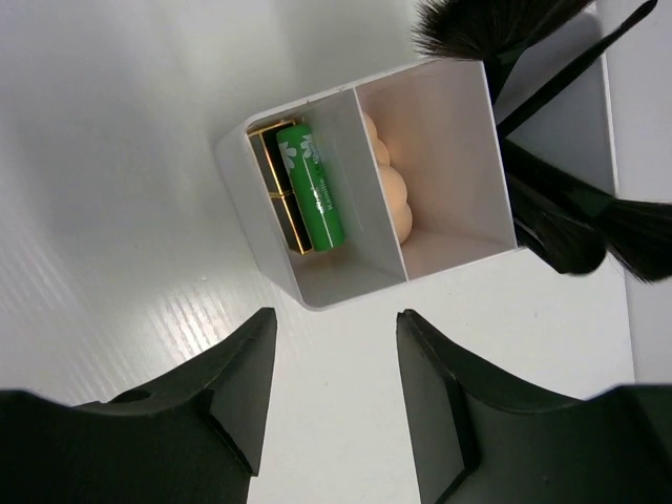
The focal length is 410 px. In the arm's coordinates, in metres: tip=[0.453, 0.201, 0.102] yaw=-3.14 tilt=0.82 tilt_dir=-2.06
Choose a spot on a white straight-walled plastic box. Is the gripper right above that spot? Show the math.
White straight-walled plastic box: at (315, 289)
Where the gripper would land: (281, 285)
Offset right in the image ≈ 0.022 m
Offset up in the image ≈ -0.006 m
Image right, in the arm's axes = (cos(yaw), sin(yaw)) = (cos(-3.14), sin(-3.14)) = (-1.000, -0.002)
Image up, in the arm's axes = (-sin(yaw), cos(yaw)) = (0.002, -1.000)
Move = offset right · image right + offset up · image up = 0.022 · (-1.000, -0.002) + (-0.006) · (0.002, -1.000) = (-0.022, 0.006) m
Goal = tip + move = (0.453, 0.201) + (-0.022, 0.006) = (0.431, 0.207) m
Distance to move = √((-0.022)² + 0.006²) = 0.023 m
Lined up (within 0.02 m)? 0.023 ≥ 0.02, so no
